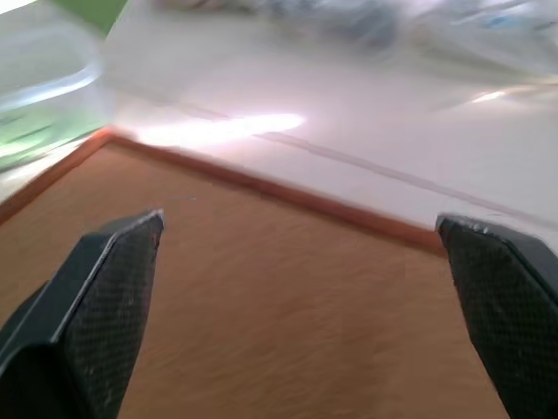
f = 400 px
From the viewpoint of this photo, the surface at x=131, y=160 is 34 centimeters away.
The surface at x=493, y=21 appears at a camera distance of 41 centimeters.
Depth comparison of the surface at x=83, y=405 and the surface at x=142, y=321: the farther is the surface at x=142, y=321.
